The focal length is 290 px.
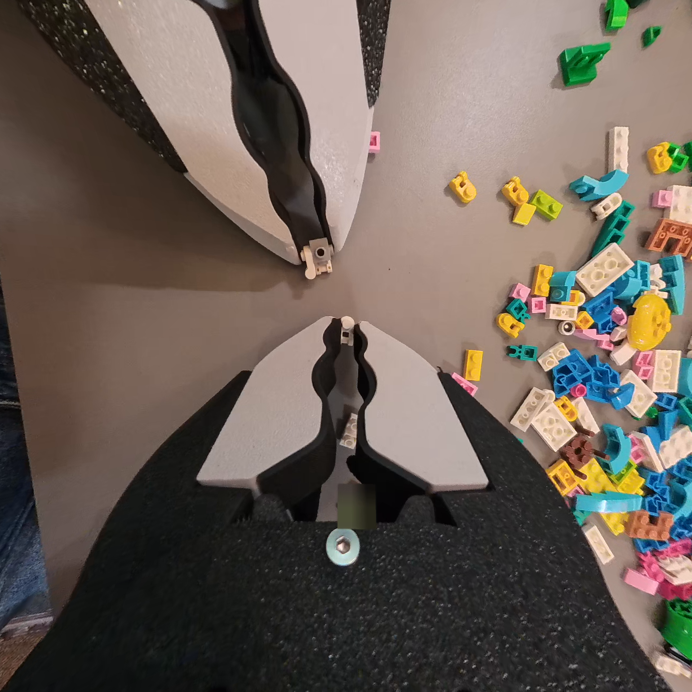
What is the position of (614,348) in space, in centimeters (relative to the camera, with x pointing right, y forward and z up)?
(15.1, 16.3, -0.1)

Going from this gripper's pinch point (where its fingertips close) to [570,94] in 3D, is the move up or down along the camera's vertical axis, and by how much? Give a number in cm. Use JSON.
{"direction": "up", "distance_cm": 12.2}

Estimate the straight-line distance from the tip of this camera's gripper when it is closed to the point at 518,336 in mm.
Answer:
95

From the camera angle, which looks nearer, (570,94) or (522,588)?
(522,588)

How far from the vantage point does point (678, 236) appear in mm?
158

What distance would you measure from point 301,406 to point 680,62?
0.893 ft

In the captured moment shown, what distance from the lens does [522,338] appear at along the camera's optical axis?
6.26 inches

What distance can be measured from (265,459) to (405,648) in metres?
0.041

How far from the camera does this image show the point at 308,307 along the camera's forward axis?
0.145m

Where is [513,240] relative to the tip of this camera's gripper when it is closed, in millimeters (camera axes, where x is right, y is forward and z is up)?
(89, 12, 47)

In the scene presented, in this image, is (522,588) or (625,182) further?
(625,182)

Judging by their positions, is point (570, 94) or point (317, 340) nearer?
point (317, 340)

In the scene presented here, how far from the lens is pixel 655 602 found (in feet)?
0.589

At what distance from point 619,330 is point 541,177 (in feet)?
0.305

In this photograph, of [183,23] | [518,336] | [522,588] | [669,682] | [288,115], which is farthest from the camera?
[669,682]

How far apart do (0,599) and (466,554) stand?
368 mm

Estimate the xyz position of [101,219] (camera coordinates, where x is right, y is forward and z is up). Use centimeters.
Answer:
(-11.1, 13.1, 5.7)

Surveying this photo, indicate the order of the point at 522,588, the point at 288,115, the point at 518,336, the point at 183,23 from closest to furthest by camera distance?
the point at 522,588
the point at 183,23
the point at 288,115
the point at 518,336

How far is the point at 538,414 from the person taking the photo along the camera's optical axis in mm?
157

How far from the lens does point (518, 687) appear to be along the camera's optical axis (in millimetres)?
36

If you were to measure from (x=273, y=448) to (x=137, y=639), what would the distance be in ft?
0.118

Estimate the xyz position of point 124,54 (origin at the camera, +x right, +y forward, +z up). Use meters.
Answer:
(-0.058, 0.076, 0.076)

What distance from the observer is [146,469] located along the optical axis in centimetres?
6.5

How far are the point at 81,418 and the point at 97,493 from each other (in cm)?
3.7

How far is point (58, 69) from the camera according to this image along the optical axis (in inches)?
4.93

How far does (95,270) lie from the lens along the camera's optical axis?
0.434 feet

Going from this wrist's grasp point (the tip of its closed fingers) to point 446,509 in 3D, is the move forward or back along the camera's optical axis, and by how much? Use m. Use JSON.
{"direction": "back", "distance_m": 0.084}
